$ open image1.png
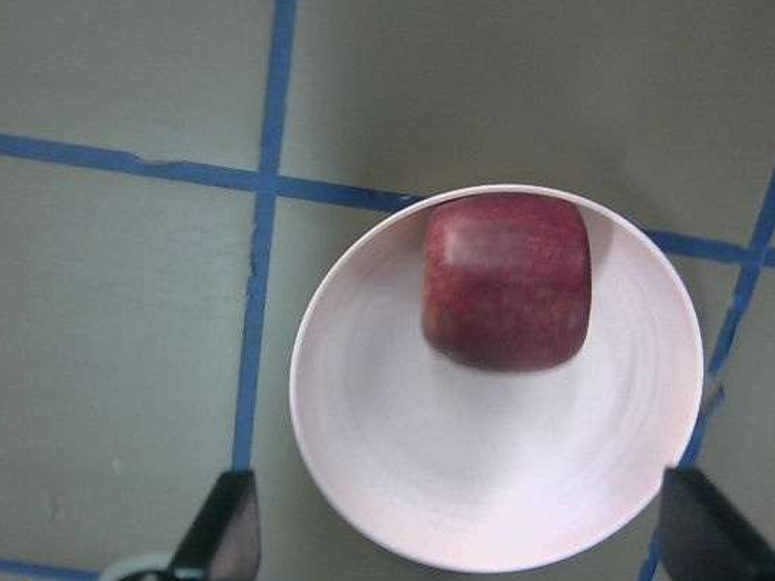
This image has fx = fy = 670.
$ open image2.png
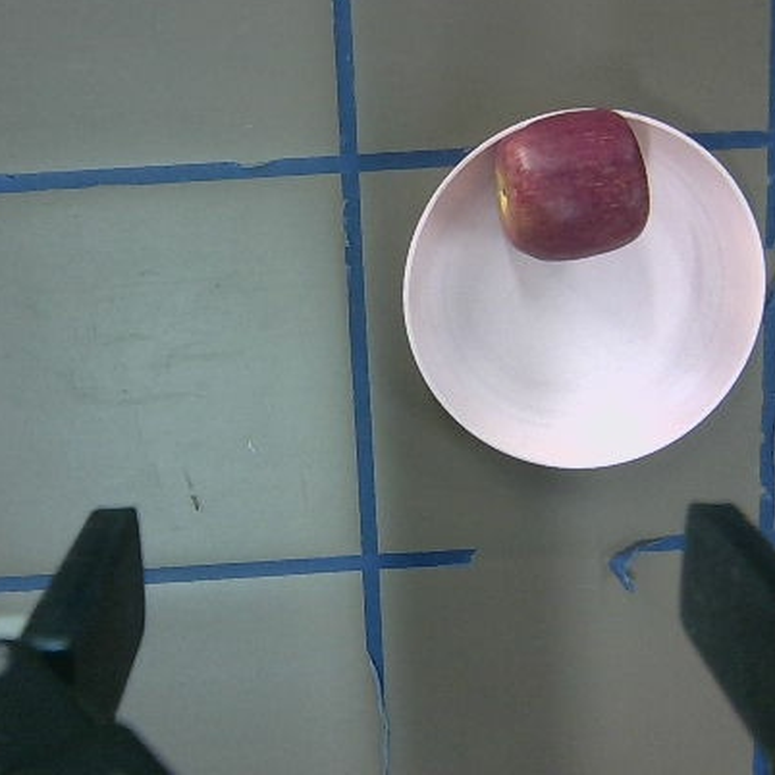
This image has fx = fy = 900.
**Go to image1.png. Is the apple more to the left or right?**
right

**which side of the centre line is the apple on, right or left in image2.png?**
right

